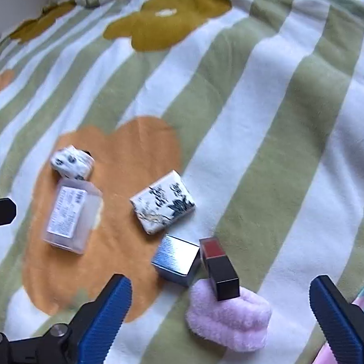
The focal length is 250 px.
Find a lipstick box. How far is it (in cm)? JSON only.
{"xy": [219, 267], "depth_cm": 21.4}
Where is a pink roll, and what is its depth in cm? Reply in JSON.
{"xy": [229, 320], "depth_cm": 19.8}
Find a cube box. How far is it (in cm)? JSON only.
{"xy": [176, 259], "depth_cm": 23.3}
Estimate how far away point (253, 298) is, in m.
0.203
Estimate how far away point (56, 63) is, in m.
0.383
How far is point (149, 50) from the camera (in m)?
0.346
